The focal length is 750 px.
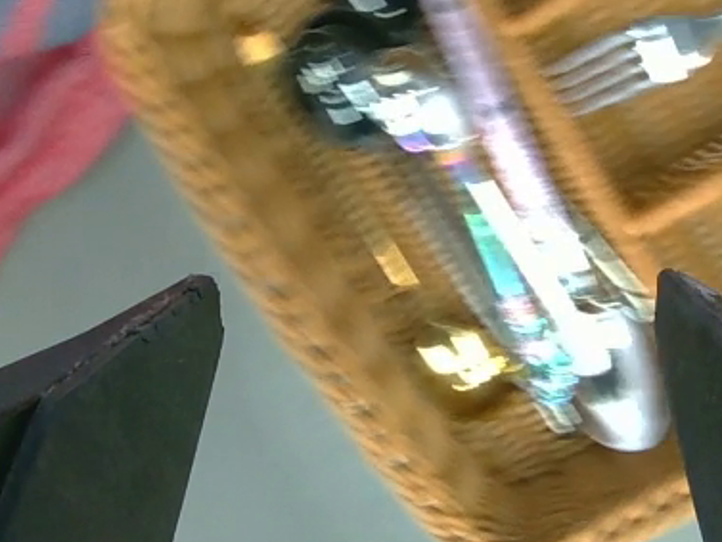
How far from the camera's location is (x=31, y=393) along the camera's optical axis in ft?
0.307

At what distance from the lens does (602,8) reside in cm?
29.1

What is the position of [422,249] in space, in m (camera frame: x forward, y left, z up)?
(0.330, -0.027, 0.010)

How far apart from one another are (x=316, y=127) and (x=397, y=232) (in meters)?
0.059

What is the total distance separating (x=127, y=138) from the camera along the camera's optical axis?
0.354 m

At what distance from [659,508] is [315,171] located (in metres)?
0.195

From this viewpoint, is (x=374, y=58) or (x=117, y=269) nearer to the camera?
(x=374, y=58)

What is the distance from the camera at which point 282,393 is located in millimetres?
372

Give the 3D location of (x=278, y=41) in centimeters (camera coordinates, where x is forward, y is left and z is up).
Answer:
(31.7, 3.5, 9.8)

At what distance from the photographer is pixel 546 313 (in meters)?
0.317

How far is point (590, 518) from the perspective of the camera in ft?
0.981

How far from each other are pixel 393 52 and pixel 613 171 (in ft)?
0.347

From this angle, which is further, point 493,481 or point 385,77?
point 493,481

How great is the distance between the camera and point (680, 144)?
299mm

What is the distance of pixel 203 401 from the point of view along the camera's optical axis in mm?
147

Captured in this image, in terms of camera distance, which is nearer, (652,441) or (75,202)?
(652,441)

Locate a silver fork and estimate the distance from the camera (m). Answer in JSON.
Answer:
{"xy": [669, 45], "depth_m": 0.284}
